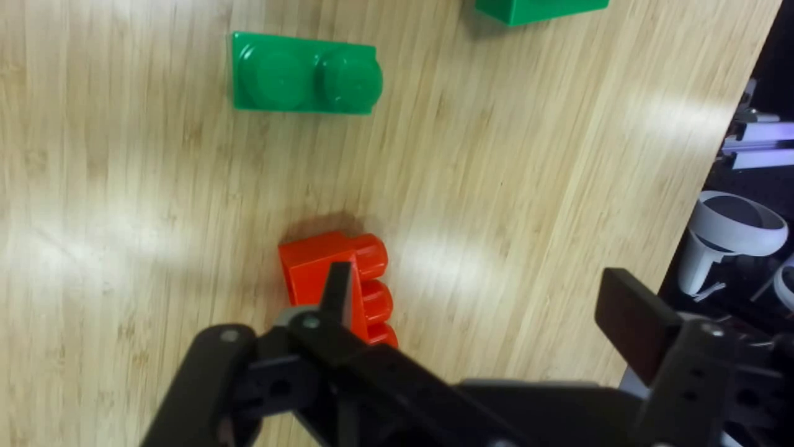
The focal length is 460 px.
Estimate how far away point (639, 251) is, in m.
0.393
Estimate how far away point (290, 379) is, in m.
0.113
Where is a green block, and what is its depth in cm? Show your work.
Position in the image: (307, 74)
Opposite edges: (232, 70), (382, 77)
Size in pixels = √((382 − 232)² + (77 − 70)²) = 150 px
Real size ≈ 6.1 cm
Depth = focal length × real size ÷ size in pixels = 460 × 6.1 ÷ 150 = 18.7 cm
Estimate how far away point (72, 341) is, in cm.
23.5
